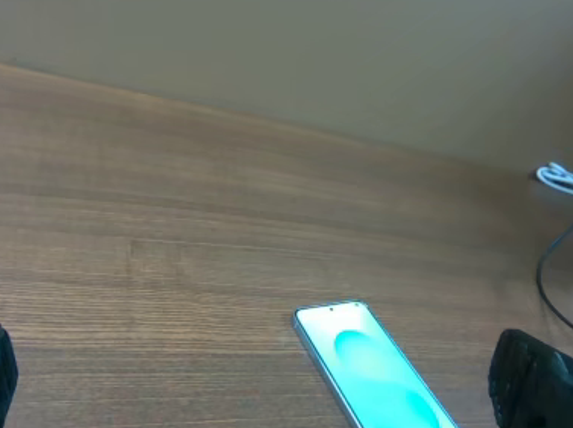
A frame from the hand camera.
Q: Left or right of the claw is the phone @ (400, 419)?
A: right
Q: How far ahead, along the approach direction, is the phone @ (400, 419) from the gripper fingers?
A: 5.5 in
